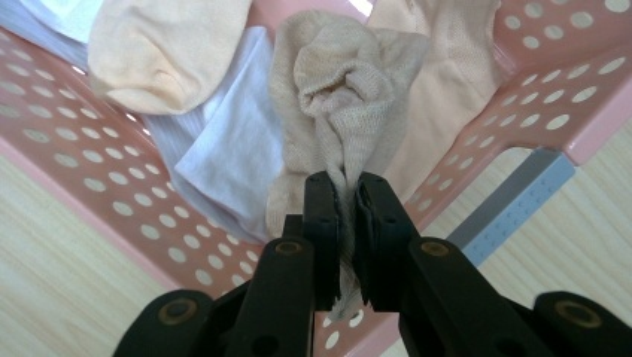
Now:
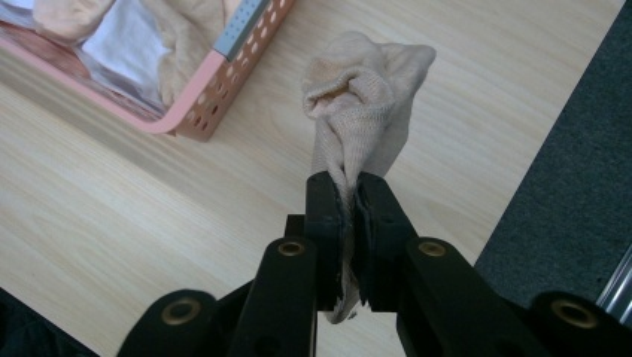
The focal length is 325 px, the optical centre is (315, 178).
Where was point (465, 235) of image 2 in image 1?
out of view
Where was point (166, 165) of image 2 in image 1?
hidden
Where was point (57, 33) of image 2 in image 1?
[127, 106]
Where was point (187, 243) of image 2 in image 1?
out of view
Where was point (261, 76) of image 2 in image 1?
hidden
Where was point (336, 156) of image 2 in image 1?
moved
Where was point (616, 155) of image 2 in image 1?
out of view
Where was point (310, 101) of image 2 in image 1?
moved
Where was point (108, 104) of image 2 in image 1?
hidden
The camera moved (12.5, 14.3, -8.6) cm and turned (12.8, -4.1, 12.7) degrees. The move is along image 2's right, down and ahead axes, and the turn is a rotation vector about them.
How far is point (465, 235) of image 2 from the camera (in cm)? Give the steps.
Same point in image 1: out of view, so can't triangulate
Estimated depth: about 26.8 cm
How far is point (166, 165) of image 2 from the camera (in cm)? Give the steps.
Same point in image 1: hidden, so can't triangulate
Estimated depth: about 28.3 cm
